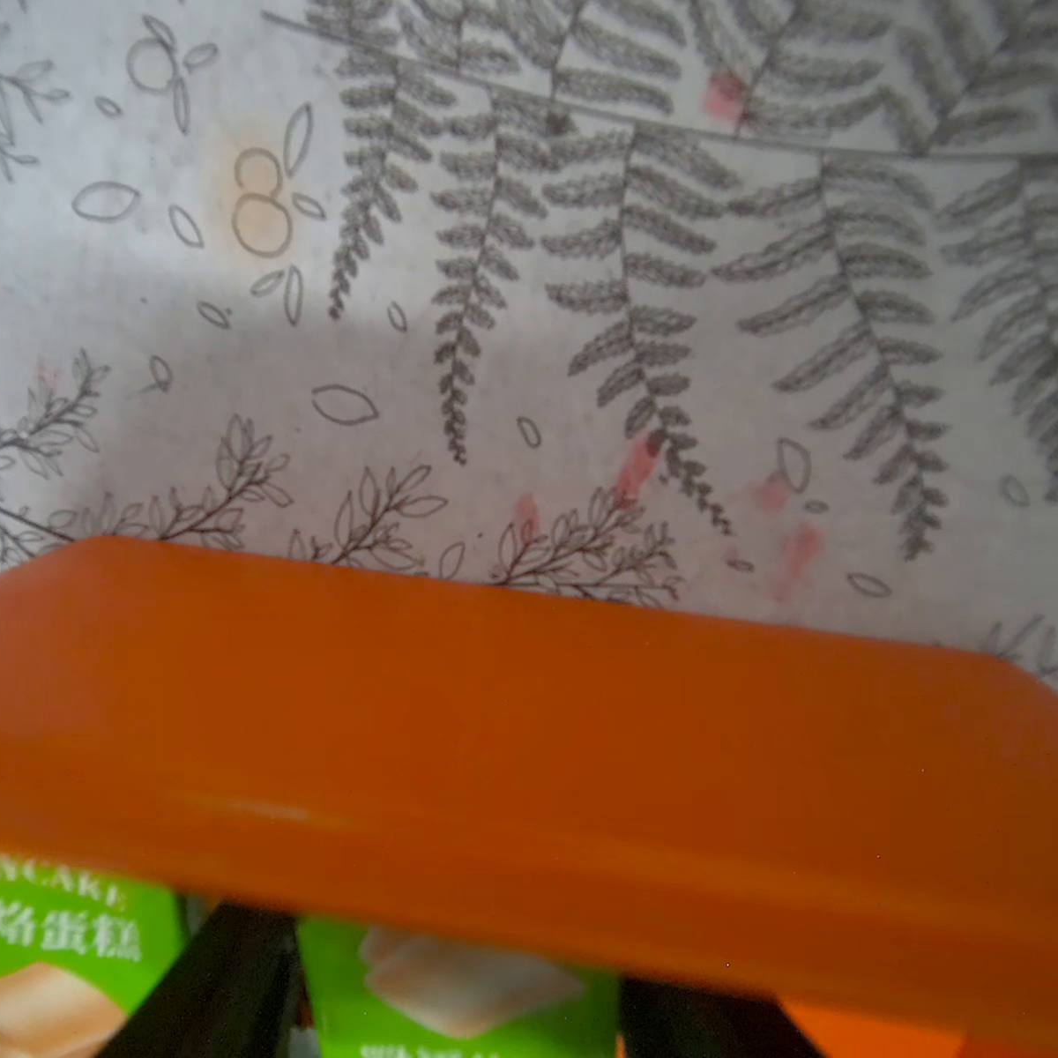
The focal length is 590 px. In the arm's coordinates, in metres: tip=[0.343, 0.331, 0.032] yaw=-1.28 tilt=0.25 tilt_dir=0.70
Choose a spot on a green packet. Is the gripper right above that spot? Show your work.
Green packet: at (410, 1019)
Spot straight below the gripper: (461, 867)
Offset right in the image ~ -0.004 m
Offset up in the image ~ 0.000 m
Image right, in the arm's axes = (cos(yaw), sin(yaw)) = (cos(-1.28), sin(-1.28)) = (0.287, -0.958)
Image up, in the arm's axes = (-sin(yaw), cos(yaw)) = (0.958, 0.287)
Move = offset right * image right + offset up * image up = -0.004 * (0.287, -0.958) + 0.000 * (0.958, 0.287) = (-0.001, 0.004) m
Goal = tip + move = (0.343, 0.331) + (-0.001, 0.004) = (0.342, 0.335) m
Distance to move = sqrt((-0.001)**2 + 0.004**2) = 0.004 m
Lined up (within 0.02 m)? 0.004 < 0.02, so yes
